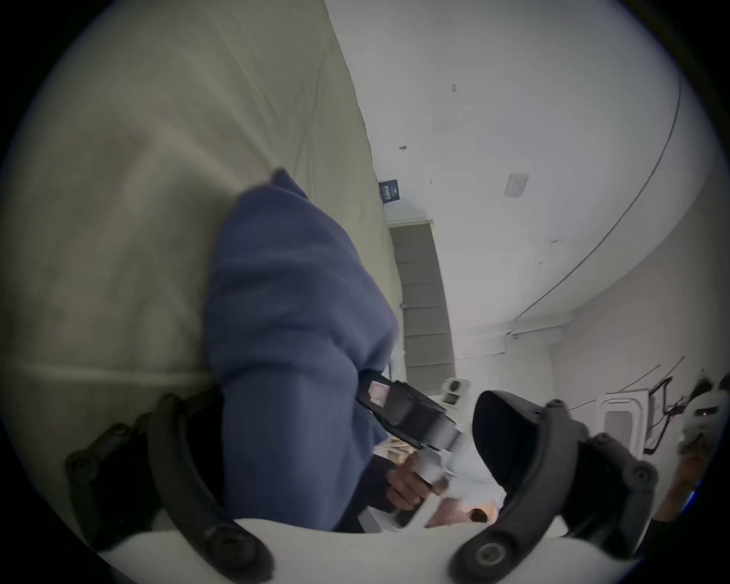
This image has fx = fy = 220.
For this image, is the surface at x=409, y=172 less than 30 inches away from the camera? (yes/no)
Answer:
no
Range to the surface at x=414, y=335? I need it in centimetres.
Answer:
113 centimetres
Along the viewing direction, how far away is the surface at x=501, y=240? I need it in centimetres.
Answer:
177 centimetres
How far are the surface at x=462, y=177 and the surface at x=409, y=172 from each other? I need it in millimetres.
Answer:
352 millimetres
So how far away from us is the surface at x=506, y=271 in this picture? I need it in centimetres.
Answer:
232 centimetres
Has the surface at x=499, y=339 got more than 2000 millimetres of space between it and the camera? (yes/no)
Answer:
yes
